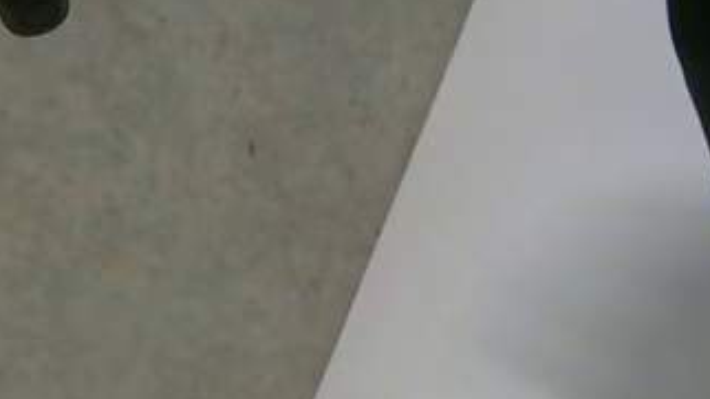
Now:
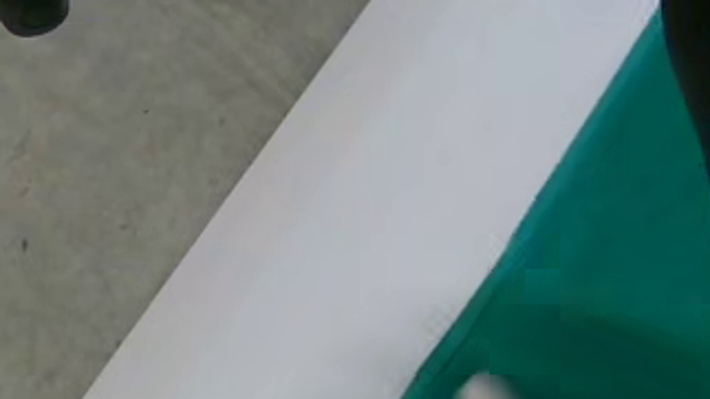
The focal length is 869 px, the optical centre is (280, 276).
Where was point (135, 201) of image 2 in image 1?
[358, 70]
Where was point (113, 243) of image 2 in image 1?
[346, 124]
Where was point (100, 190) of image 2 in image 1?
[317, 68]
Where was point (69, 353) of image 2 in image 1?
[328, 256]
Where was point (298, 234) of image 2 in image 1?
[595, 38]
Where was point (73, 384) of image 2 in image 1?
[341, 288]
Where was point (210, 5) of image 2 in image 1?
out of view
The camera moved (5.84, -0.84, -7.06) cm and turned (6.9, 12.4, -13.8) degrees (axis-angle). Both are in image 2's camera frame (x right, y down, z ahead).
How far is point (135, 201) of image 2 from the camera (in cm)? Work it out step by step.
In image 1: (358, 70)
Lens distortion: small
Corrected for the turn = (358, 70) rotated by (-6.9, -12.4, 13.8) degrees = (205, 179)
Parallax in x = 205 - 135 = 70 px
Pixels from centre = 205 - 280 = -75 px
Depth = (focal length * move right - pixels from centre * move ahead) / parallax = (869 * 5.84 - (-75) * (-7.06)) / 70 = (5074.96 - 529.5) / 70 = 4545.46 / 70 = 64.9 cm
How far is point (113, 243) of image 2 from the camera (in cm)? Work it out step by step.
In image 1: (346, 124)
Lens distortion: small
Corrected for the turn = (346, 124) rotated by (-6.9, -12.4, 13.8) degrees = (181, 227)
Parallax in x = 181 - 113 = 68 px
Pixels from centre = 181 - 280 = -99 px
Depth = (focal length * move right - pixels from centre * move ahead) / parallax = (869 * 5.84 - (-99) * (-7.06)) / 68 = (5074.96 - 698.94) / 68 = 4376.02 / 68 = 64.4 cm
